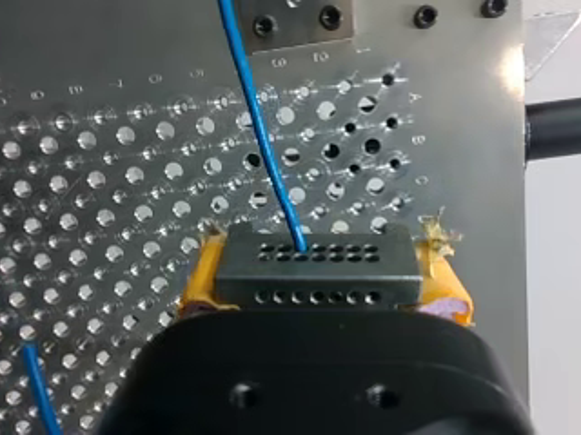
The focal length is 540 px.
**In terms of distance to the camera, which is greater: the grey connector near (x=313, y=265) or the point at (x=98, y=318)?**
point at (x=98, y=318)

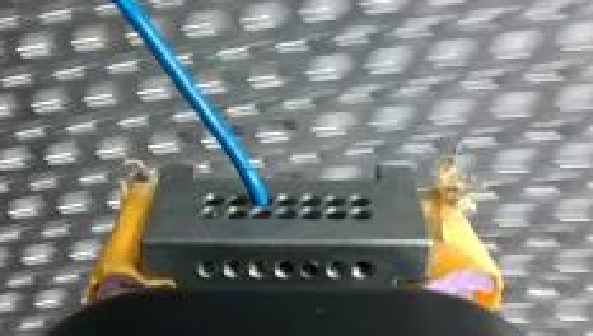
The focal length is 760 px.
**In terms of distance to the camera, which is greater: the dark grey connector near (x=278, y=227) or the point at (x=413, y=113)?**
point at (x=413, y=113)

